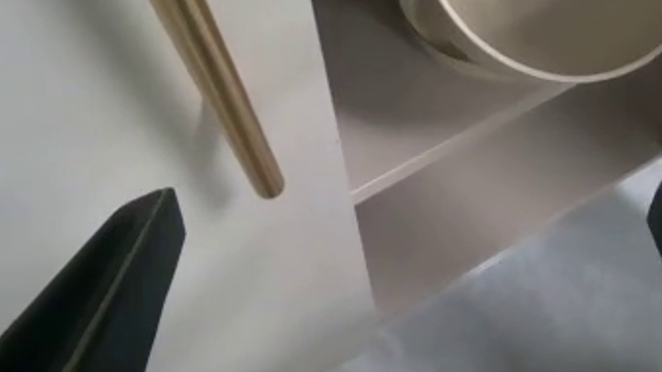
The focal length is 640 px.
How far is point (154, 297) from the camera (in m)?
0.113
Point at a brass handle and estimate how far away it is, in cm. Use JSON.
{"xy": [220, 90], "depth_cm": 17.4}
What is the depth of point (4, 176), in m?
0.193
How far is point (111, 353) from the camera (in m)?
0.092
